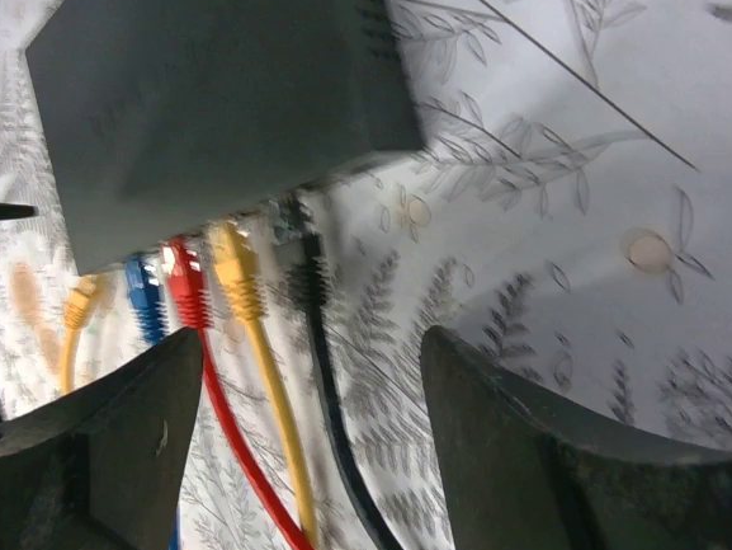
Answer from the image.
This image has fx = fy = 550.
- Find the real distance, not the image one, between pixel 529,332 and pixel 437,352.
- Just about 1.0 inches.
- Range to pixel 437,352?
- Around 5.2 inches.
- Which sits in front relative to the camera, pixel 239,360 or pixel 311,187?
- Pixel 311,187, it seems.
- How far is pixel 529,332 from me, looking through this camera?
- I'd estimate 5.5 inches.
